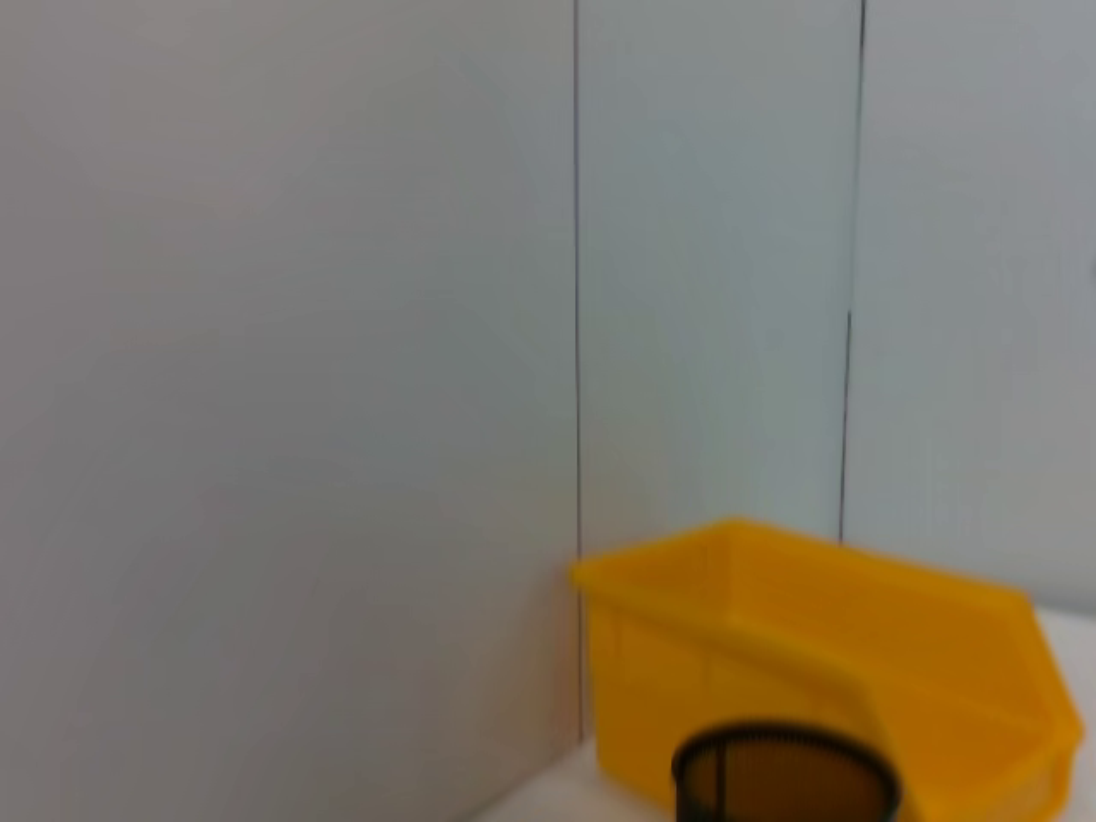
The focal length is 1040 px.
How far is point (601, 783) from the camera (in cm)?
58.2
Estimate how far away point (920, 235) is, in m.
0.864
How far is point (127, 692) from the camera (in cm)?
38.5
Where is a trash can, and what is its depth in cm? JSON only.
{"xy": [822, 658], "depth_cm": 45.6}
